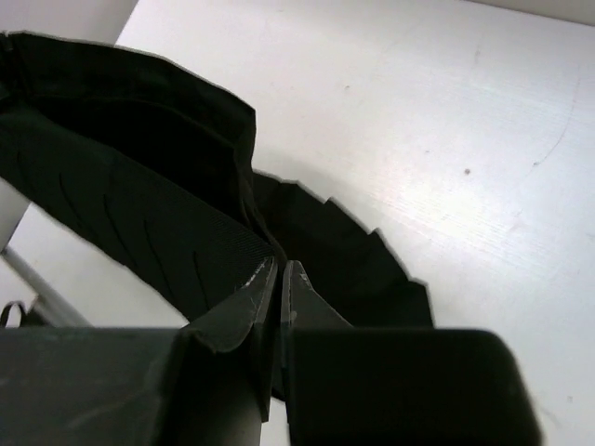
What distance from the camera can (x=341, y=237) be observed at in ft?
1.553

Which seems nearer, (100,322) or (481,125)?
(481,125)

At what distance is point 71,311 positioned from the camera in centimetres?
63.0

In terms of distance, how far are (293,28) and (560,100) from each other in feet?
1.306

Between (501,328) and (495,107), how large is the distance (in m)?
0.270

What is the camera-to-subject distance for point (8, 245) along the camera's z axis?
72.3 cm

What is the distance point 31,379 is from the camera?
0.032 m

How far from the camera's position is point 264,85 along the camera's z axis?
1.912 feet

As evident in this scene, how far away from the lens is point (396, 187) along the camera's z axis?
0.476 m

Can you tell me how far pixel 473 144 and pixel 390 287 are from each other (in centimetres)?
20.8

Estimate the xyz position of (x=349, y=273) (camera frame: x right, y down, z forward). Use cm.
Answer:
(6.3, 5.6, 45.2)

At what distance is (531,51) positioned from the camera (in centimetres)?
45.2

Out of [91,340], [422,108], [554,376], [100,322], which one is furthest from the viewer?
[100,322]

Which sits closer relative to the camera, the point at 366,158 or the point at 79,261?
the point at 366,158

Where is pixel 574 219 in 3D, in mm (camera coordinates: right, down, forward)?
(307, -9, 399)

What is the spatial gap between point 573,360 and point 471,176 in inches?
8.93

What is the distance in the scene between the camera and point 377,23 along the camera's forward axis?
1.761 feet
